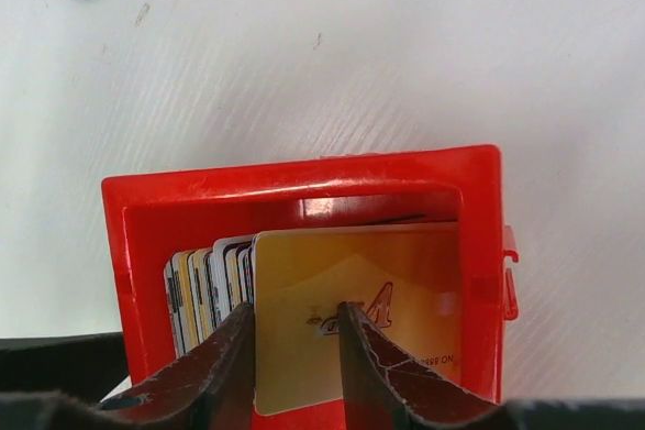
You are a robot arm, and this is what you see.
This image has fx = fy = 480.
The left/right displacement of the card seen at (384, 266) relative to the tool tip is 0.025 metres to the right.
